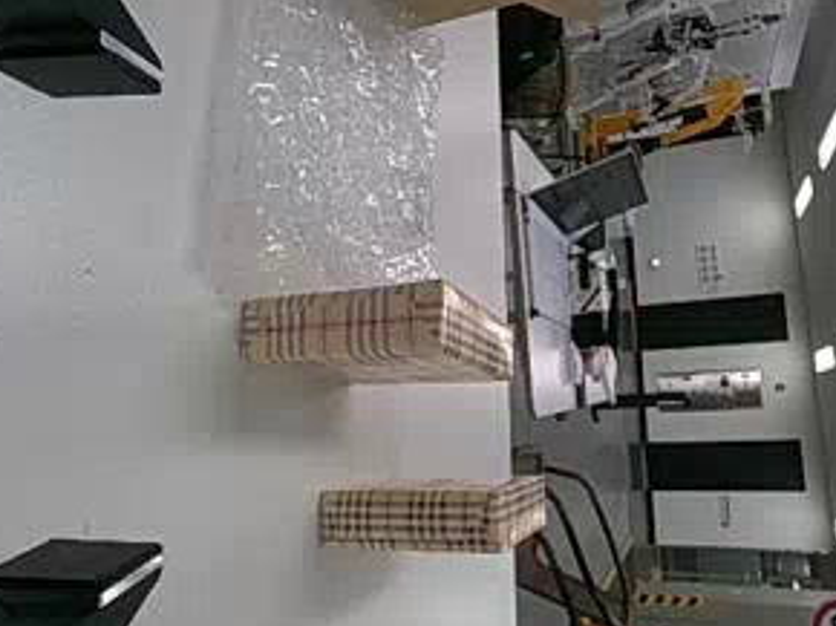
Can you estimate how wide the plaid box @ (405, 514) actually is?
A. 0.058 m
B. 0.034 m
B. 0.034 m
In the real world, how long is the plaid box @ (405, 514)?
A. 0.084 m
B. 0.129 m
B. 0.129 m
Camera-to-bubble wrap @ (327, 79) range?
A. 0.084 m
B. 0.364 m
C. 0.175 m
B. 0.364 m
